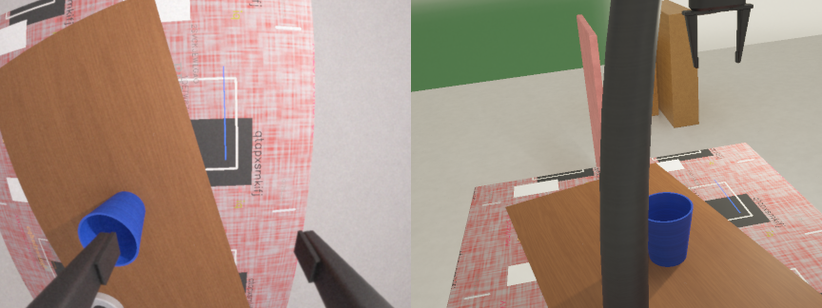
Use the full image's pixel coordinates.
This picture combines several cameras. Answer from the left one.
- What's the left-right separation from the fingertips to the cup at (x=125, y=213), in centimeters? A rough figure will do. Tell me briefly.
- Measured left/right from the fingertips, the cup at (x=125, y=213) sits 10 centimeters left.
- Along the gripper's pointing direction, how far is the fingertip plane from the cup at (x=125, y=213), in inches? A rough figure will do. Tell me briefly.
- Along the tool axis, the cup at (x=125, y=213) sits beyond the tool tip by 8 inches.
